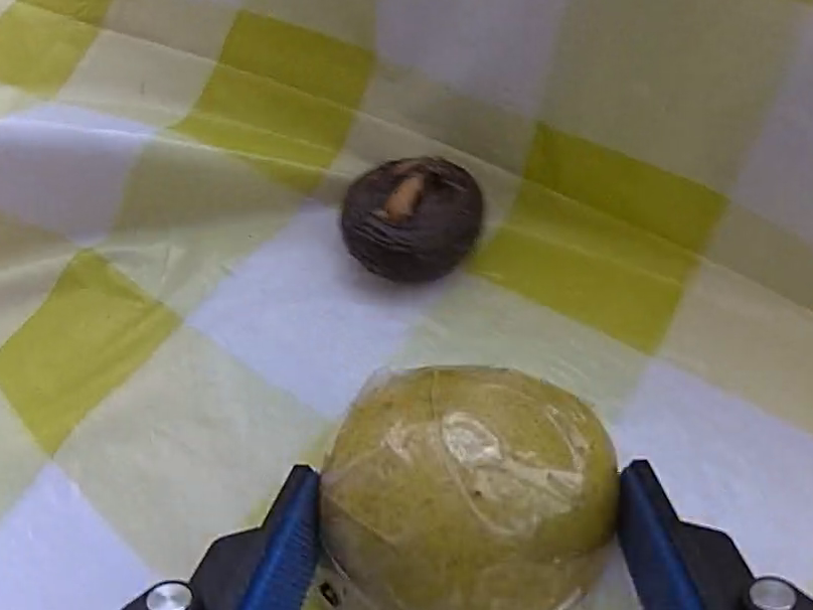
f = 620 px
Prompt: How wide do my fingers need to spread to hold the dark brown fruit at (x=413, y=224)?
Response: 39 mm

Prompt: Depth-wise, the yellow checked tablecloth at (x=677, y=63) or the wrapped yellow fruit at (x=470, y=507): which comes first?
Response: the wrapped yellow fruit

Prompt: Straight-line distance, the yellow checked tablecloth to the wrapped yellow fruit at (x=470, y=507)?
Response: 112 mm

